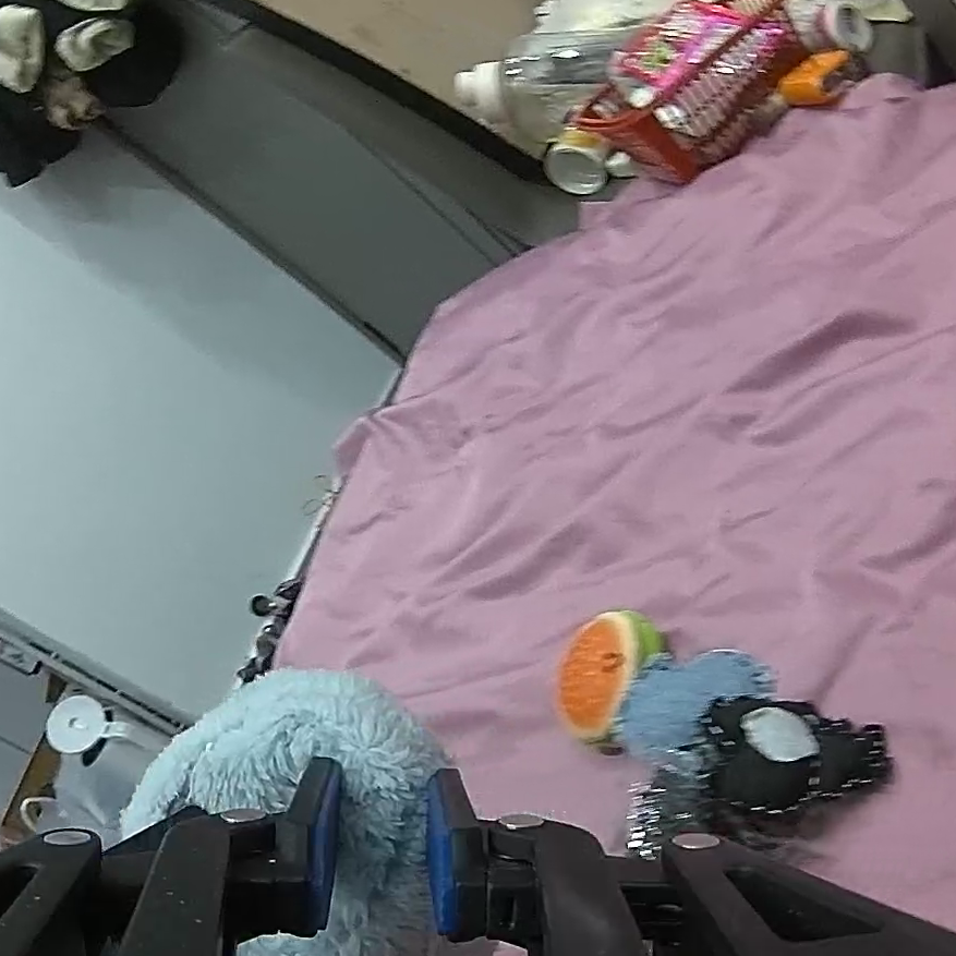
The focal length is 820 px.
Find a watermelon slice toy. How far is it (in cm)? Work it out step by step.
Position in the image: (609, 676)
Edge pixels: (572, 734), (635, 612)
Apparent span = √((635 - 572)² + (734 - 612)²) = 137 px
Physical span ≈ 5.8 cm
Distance = focal length × physical span / apparent span = 820 × 5.8 / 137 = 34.7 cm
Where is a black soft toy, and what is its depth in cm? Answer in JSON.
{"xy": [789, 763], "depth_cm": 23.7}
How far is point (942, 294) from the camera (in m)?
0.290
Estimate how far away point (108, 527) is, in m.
1.433
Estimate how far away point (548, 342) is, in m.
0.536
